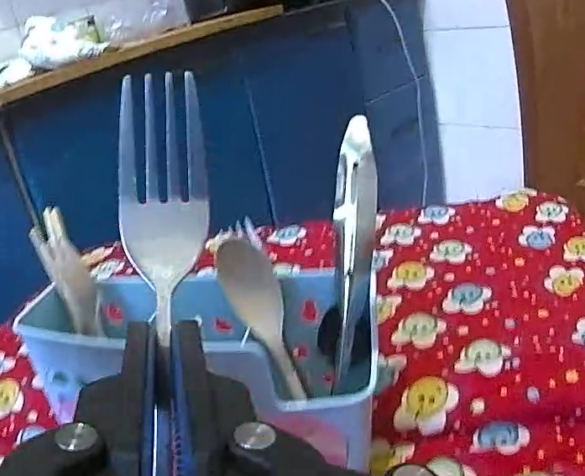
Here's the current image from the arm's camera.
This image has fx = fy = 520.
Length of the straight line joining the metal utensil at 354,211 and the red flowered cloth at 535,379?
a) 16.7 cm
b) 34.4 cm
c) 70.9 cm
a
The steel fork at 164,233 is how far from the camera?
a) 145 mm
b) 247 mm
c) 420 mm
a
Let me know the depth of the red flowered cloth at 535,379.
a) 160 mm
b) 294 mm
b
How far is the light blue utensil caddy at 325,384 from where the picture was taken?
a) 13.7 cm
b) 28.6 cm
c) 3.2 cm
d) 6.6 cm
b
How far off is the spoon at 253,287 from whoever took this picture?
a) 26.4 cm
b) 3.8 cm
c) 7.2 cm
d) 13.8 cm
a
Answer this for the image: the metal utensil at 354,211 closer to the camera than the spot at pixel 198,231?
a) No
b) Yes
a
